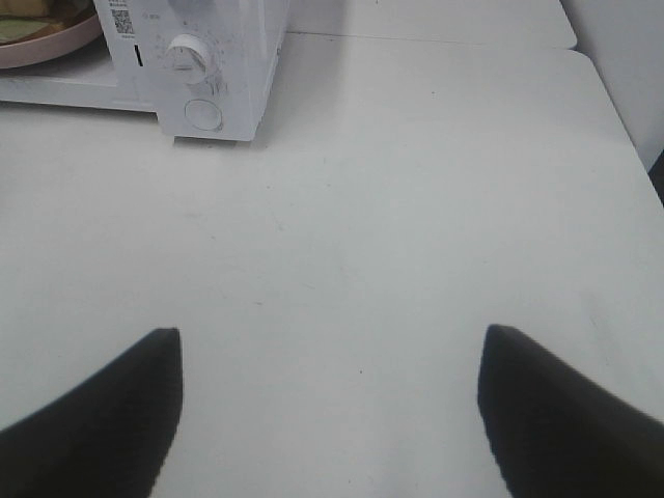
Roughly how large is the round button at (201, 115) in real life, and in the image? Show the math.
True span ≈ 3.5 cm
Edge pixels: (185, 115), (221, 115)
Span in pixels = 221 - 185 = 36 px
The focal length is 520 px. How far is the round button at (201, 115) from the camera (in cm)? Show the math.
Distance from the camera = focal length · true span / span in pixels = 520 · 3.5 / 36 = 50.6 cm
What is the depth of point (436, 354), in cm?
39.0
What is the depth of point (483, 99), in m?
0.61
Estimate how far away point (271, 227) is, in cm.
46.8
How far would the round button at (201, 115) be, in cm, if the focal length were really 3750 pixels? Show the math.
Distance from the camera = focal length · true span / span in pixels = 3750 · 3.5 / 36 = 364.6 cm
